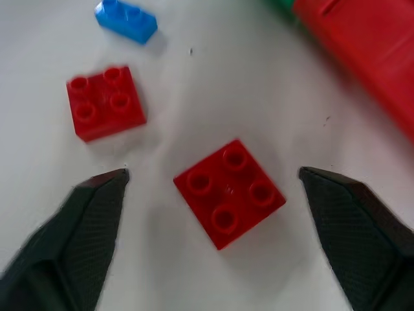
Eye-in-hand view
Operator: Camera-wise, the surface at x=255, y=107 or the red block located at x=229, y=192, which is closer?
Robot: That would be the red block located at x=229, y=192.
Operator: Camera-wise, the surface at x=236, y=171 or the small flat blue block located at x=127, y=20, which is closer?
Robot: That would be the surface at x=236, y=171.
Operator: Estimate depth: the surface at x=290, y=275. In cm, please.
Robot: The depth is 10.8 cm.
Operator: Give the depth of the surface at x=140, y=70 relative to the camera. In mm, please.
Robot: I'd estimate 156 mm.
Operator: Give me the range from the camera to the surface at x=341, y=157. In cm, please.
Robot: 13.1 cm from the camera.
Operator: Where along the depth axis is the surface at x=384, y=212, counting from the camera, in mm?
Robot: Estimated at 65 mm.
